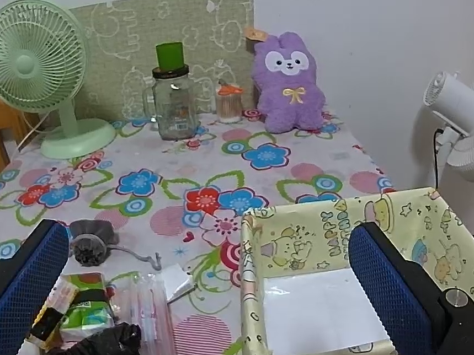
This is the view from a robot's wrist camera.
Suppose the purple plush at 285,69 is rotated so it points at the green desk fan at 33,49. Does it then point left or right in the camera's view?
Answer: Left.
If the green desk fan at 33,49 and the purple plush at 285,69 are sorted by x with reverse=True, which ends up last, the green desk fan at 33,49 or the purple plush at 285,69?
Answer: The green desk fan.
